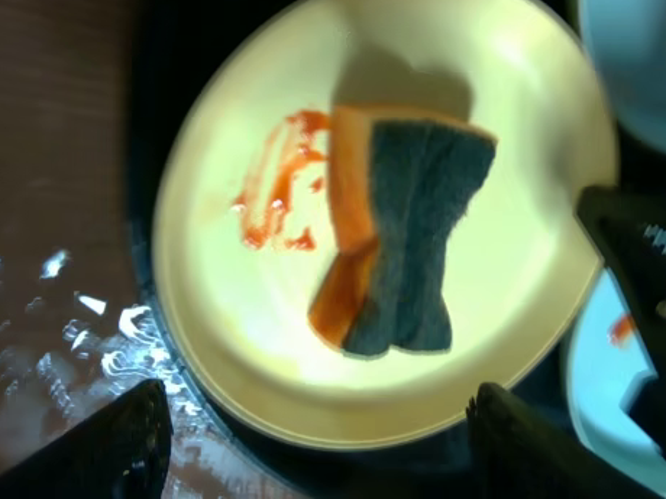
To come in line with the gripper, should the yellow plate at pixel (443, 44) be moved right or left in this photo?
left
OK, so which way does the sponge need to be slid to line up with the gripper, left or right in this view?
left
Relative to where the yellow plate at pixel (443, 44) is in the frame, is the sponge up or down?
down
